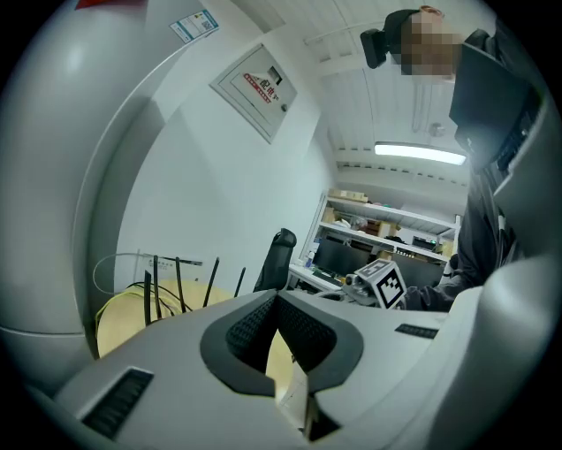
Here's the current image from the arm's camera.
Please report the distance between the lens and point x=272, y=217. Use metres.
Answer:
Roughly 1.00 m.
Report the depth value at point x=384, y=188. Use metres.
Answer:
Approximately 2.23 m.
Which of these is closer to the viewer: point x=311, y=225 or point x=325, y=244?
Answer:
I'd say point x=325, y=244.
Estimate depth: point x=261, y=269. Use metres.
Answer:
1.04 m or so.
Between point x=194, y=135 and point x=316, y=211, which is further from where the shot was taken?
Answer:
Point x=316, y=211 sits farther back.
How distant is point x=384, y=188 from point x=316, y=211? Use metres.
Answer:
Approximately 1.58 m.
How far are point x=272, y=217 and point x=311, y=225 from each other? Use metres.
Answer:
Close to 1.26 m.
